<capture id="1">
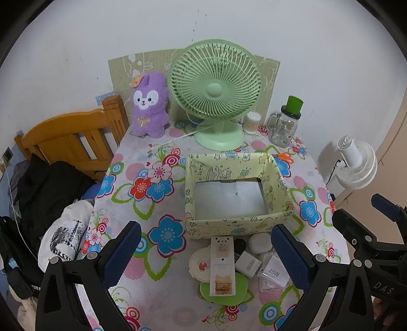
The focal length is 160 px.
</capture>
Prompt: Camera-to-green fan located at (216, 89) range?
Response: 28.8 cm

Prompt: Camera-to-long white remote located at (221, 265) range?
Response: 24.7 cm

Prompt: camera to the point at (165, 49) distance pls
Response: 35.6 cm

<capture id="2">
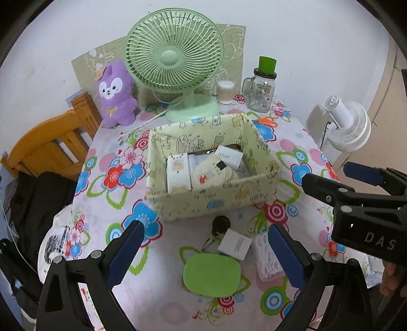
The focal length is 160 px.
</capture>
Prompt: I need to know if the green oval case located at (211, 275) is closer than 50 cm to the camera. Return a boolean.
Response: true

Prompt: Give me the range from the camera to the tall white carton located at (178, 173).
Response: 30.0 cm

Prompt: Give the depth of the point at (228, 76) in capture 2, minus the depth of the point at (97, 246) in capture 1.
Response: 20.3 cm

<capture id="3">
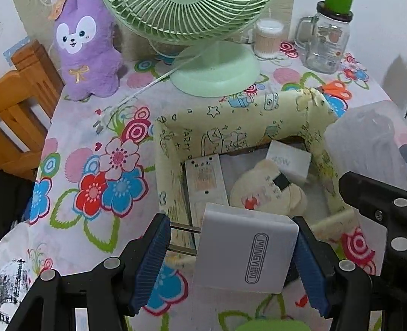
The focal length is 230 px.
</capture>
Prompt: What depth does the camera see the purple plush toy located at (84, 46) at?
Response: 33.0 cm

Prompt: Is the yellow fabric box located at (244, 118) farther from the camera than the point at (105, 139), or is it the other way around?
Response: the point at (105, 139)

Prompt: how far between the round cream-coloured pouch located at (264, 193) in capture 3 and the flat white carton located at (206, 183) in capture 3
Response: 6.9 cm

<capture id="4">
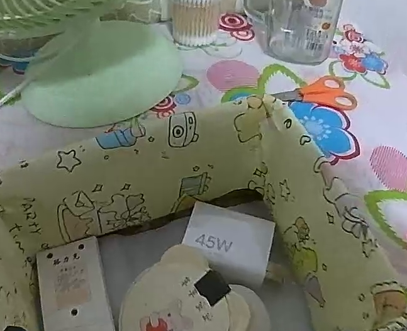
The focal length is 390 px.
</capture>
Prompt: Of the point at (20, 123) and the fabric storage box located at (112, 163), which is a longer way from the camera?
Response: the point at (20, 123)

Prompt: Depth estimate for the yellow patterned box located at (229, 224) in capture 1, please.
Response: 24.3 cm

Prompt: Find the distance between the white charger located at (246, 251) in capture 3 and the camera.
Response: 9.7 cm

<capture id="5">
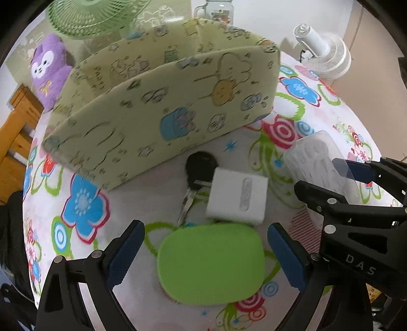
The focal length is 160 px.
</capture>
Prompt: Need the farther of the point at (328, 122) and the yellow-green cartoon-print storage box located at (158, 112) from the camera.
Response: the point at (328, 122)

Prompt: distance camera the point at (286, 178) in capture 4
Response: 23.2 cm

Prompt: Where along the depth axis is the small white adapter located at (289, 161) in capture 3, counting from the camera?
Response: 26.7 cm

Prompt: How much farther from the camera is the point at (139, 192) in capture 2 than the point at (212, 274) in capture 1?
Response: 7.7 cm

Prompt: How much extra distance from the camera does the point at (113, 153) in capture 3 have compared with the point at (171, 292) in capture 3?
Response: 10.7 cm

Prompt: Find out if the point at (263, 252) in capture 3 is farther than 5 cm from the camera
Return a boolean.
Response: true

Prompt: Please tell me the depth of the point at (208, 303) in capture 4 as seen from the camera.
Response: 20.0 cm

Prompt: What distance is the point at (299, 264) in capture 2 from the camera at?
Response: 6.1 cm

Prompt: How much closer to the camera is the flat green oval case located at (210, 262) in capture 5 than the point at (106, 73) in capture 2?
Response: 21.8 cm

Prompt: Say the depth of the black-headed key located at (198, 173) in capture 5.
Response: 14.7 cm

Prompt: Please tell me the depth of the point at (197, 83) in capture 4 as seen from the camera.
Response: 39.3 cm

